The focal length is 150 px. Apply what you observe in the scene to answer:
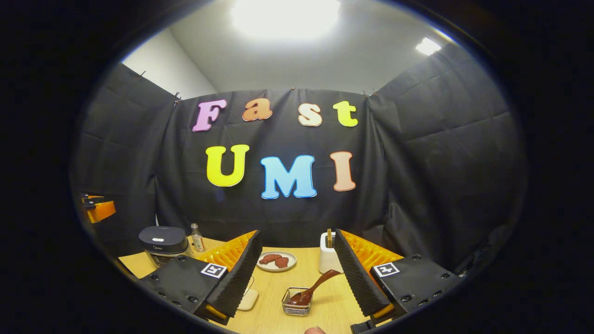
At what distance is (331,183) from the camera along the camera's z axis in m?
1.07

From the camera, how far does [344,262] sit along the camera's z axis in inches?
3.93

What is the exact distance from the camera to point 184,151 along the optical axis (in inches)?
38.88

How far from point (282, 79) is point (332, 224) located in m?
3.06

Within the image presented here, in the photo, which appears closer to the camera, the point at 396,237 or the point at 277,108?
the point at 396,237

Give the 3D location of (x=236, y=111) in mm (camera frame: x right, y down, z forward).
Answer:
(-527, -588, 1129)

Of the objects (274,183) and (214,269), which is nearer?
(214,269)

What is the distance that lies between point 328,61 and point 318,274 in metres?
3.12

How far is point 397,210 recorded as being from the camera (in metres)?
0.87

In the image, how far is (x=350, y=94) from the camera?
130.7cm

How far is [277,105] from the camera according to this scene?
1.18 metres

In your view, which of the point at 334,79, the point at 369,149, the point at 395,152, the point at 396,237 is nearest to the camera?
the point at 396,237

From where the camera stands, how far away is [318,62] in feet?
6.57

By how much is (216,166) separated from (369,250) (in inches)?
44.35

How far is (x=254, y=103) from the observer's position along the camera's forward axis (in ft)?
3.81

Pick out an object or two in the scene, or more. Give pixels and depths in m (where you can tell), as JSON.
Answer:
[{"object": "brown wooden spoon", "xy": [307, 294]}, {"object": "small bottle", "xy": [197, 237], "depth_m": 0.621}, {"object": "cooker", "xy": [163, 242]}, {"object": "wooden table", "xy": [307, 271], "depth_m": 0.528}]

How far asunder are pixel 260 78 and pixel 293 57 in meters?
0.93

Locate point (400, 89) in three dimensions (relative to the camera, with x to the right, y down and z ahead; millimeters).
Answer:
(809, -722, 789)
